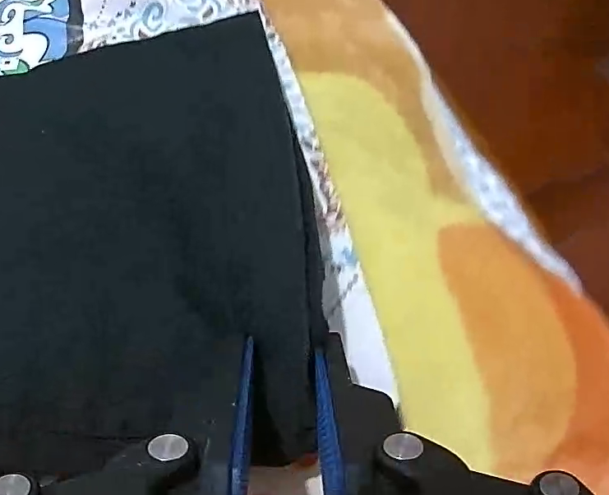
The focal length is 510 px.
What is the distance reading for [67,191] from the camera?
15.9cm

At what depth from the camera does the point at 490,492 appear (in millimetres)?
72

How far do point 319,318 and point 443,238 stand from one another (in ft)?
0.222

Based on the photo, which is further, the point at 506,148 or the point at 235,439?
the point at 506,148

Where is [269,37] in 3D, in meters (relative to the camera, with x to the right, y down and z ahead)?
(-0.015, -0.097, 0.221)

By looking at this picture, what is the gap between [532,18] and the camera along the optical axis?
1158 mm

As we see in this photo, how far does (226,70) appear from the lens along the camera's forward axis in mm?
192

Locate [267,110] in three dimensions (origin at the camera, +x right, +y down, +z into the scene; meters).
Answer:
(-0.013, -0.049, 0.177)

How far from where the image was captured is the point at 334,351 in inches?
4.46

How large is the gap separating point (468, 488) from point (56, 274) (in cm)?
12.8

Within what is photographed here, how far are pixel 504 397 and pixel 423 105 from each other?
0.553 ft

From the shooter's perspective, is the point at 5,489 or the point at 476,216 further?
the point at 476,216

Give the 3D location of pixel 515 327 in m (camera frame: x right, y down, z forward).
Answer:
(0.071, 0.027, 0.158)

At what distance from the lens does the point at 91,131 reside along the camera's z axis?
0.572ft

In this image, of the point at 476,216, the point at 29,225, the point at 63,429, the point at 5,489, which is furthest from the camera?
the point at 476,216

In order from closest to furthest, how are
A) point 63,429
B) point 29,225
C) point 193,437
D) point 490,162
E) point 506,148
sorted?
point 193,437 < point 63,429 < point 29,225 < point 490,162 < point 506,148

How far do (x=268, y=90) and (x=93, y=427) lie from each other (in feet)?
0.430

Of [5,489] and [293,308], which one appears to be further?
[293,308]

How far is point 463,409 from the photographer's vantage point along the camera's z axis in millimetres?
139

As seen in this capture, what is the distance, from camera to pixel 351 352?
0.466 ft

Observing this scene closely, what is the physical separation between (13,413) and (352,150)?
0.500 feet

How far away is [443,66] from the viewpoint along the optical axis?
1.045 metres

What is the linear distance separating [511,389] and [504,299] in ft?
0.104
